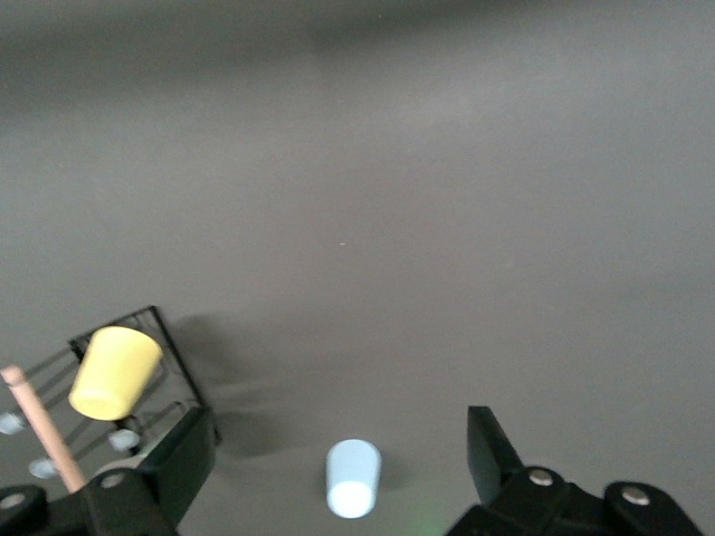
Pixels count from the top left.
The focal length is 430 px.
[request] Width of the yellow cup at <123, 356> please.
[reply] 7.3 cm.
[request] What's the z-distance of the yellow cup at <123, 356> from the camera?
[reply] 48.8 cm.
